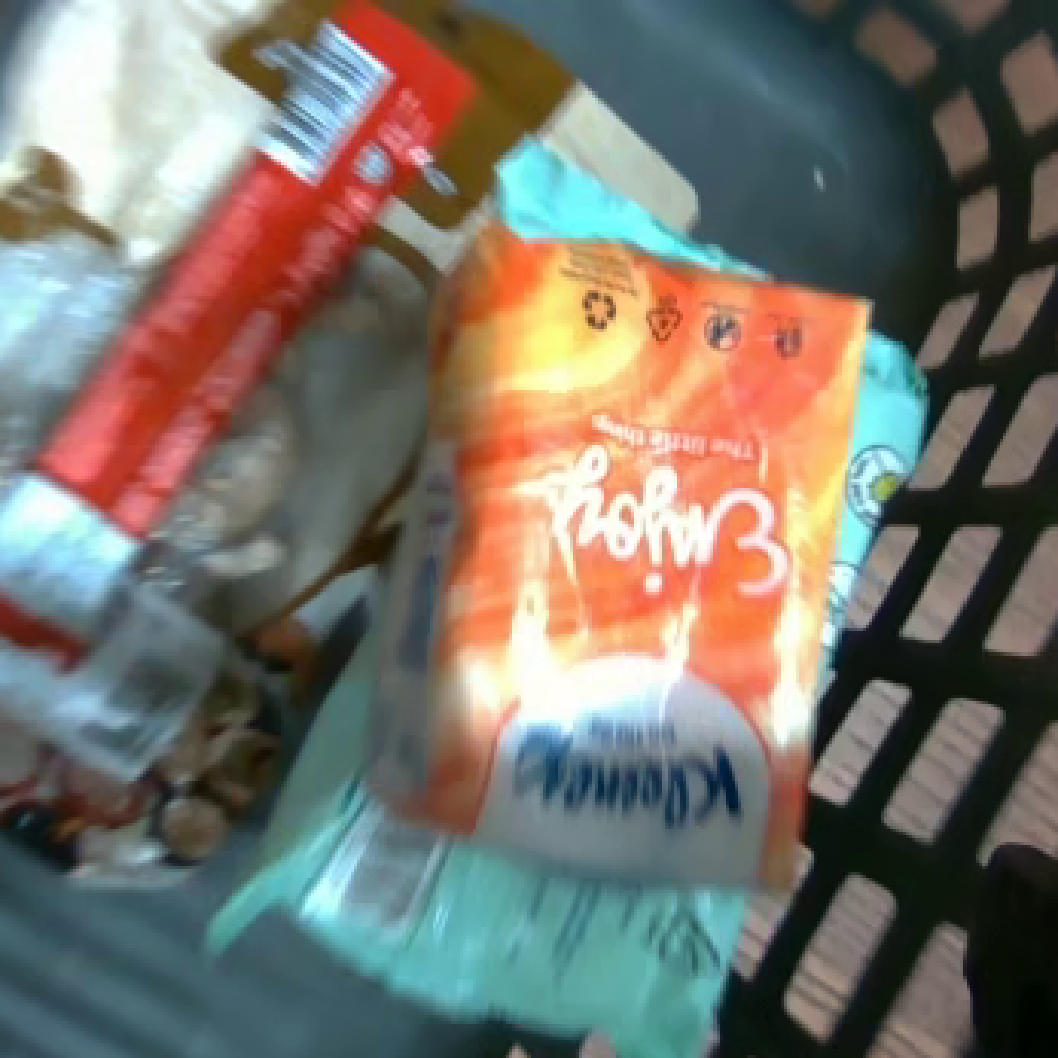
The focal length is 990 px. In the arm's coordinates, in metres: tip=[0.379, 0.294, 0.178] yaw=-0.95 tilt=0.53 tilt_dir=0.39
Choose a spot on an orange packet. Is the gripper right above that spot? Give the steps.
Orange packet: at (626, 580)
Spot straight below the gripper: (394, 840)
Error right in the picture ≈ 0.025 m
Error up in the picture ≈ 0.032 m
Picture right, in the arm's axes = (cos(yaw), sin(yaw)) = (cos(-0.95), sin(-0.95)) = (0.582, -0.813)
Picture up, in the arm's axes = (-sin(yaw), cos(yaw)) = (0.813, 0.582)
Move = error right × picture right + error up × picture up = 0.025 × (0.582, -0.813) + 0.032 × (0.813, 0.582) = (0.041, -0.002) m
Goal = tip + move = (0.379, 0.294) + (0.041, -0.002) = (0.420, 0.292) m
Distance to move = √(0.041² + (-0.002)²) = 0.041 m
Lined up (within 0.02 m)? 0.041 ≥ 0.02, so no
